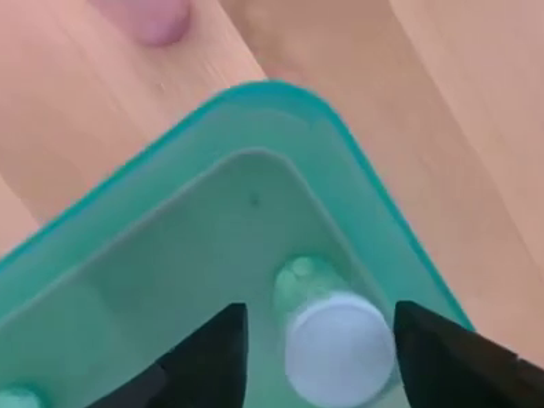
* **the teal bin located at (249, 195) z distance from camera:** 0.157 metres.
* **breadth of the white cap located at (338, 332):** 0.025 metres.
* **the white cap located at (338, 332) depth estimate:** 0.098 metres.
